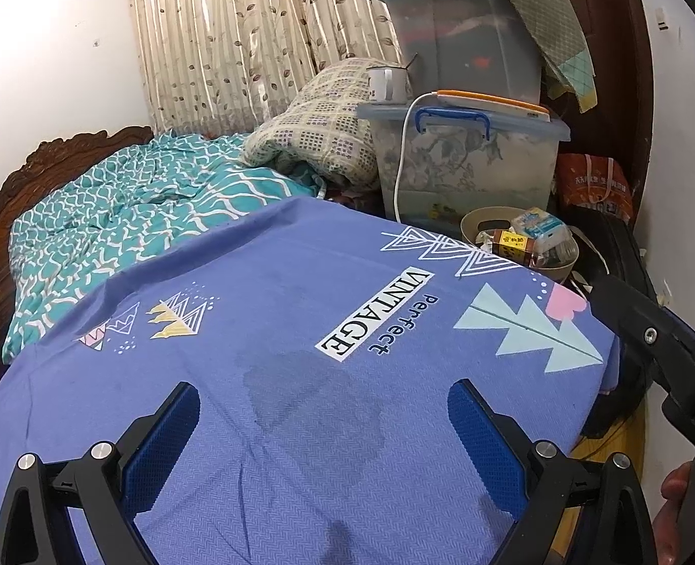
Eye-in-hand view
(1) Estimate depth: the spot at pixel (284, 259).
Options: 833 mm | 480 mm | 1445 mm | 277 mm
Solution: 480 mm
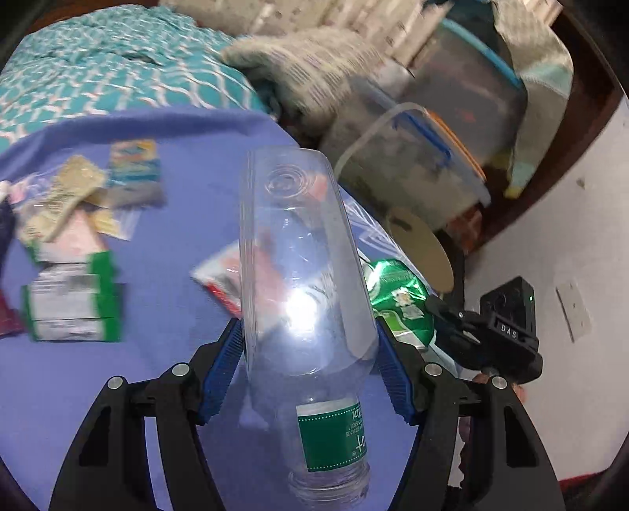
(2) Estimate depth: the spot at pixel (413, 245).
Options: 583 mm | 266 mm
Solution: 583 mm
